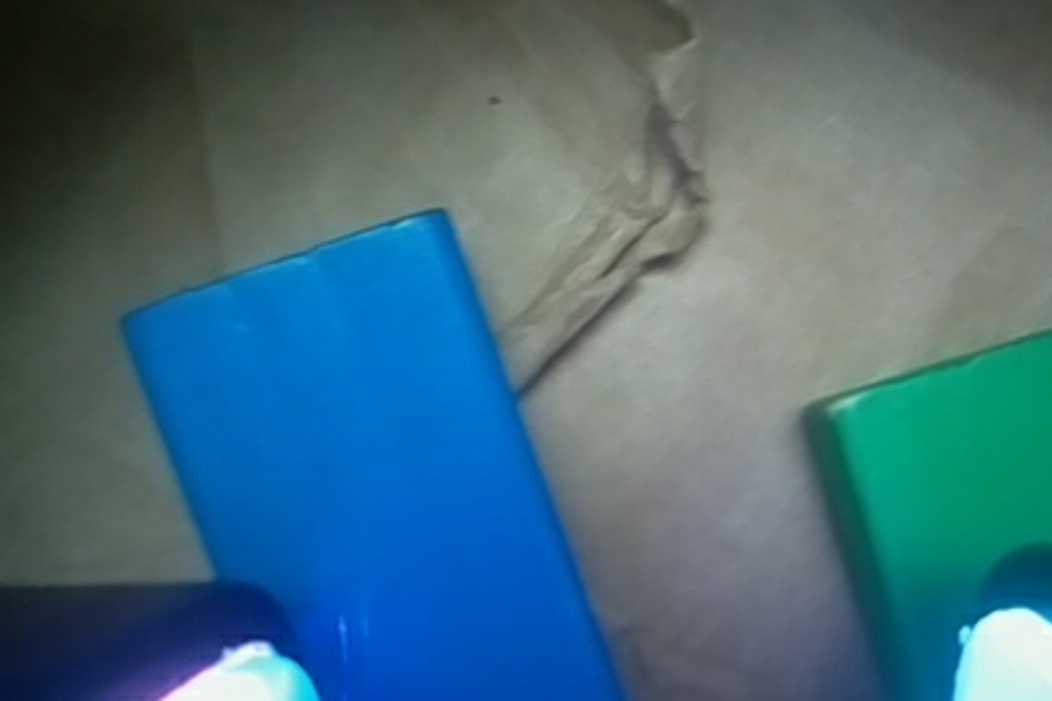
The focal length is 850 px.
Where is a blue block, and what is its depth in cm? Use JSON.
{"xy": [327, 383], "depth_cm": 7.5}
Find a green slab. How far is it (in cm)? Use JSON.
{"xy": [966, 460], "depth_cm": 8.0}
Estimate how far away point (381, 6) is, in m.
0.097
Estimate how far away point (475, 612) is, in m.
0.074
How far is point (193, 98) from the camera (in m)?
0.096
